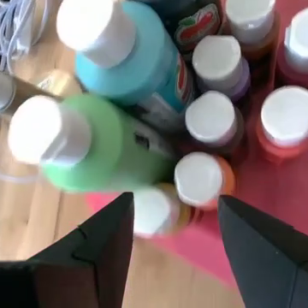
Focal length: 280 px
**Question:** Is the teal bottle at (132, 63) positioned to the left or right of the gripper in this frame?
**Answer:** left

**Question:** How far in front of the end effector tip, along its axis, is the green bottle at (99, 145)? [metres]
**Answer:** 0.026 m

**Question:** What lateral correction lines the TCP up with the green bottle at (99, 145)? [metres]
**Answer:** 0.034 m left

